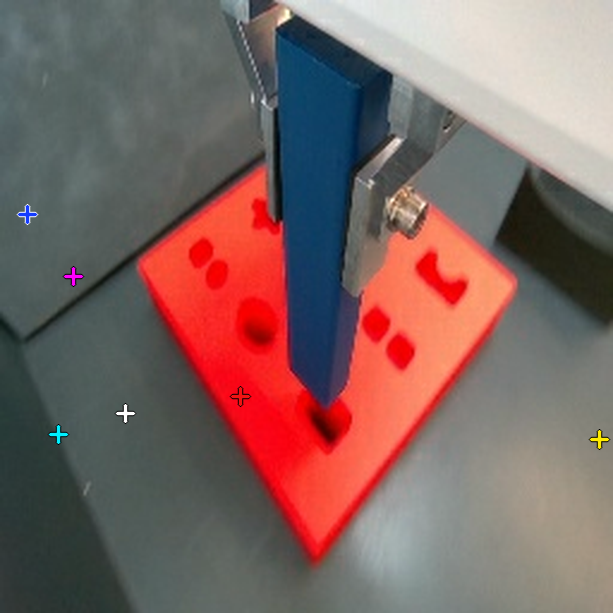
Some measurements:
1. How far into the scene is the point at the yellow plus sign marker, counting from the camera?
11.9in
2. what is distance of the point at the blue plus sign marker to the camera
13.2in
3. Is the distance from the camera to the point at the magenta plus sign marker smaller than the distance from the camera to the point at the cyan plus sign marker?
nope
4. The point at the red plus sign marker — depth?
10.5in
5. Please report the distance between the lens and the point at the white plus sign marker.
12.4in
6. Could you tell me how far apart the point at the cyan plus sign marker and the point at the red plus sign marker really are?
6.5in
